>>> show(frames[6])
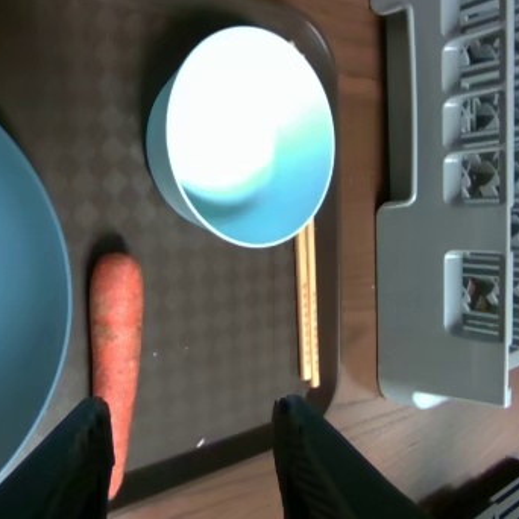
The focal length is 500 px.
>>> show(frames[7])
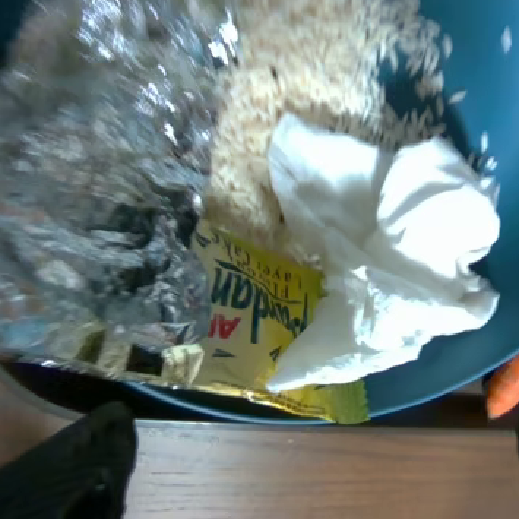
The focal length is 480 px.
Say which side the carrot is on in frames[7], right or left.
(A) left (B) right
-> (B)
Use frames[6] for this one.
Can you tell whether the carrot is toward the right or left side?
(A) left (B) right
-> (A)
